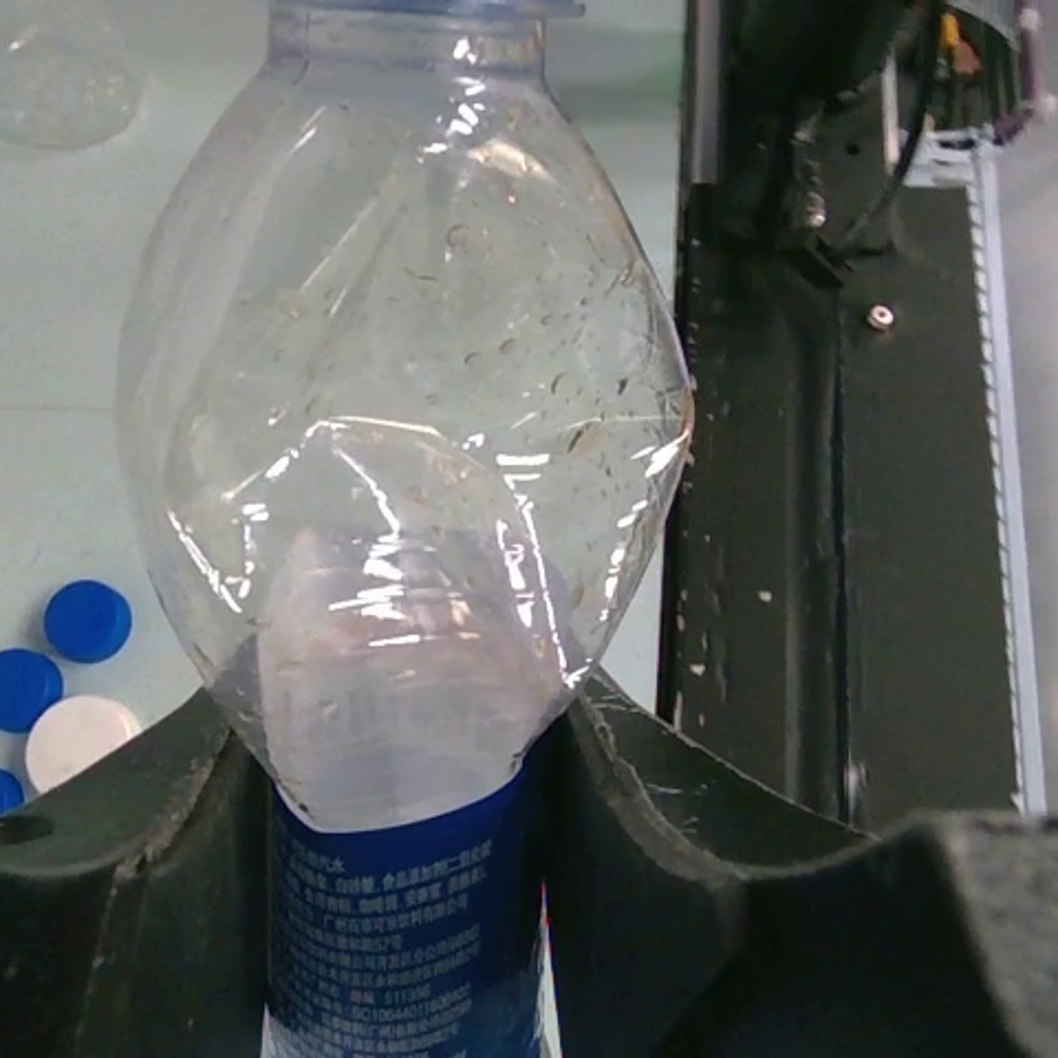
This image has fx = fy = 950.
Does the width of the blue cap located at <87, 616> fall short of 0.053 m? Format: JSON
=> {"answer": true}
Keeping the camera still, which direction would the blue cap located at <87, 616> have to move to be centred left-to-right in the image? Answer left or right. Format: JSON
=> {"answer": "right"}
Which way does the white cap located at <87, 726> need to move, left or right, to be horizontally centred in the photo? Format: JSON
=> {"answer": "right"}
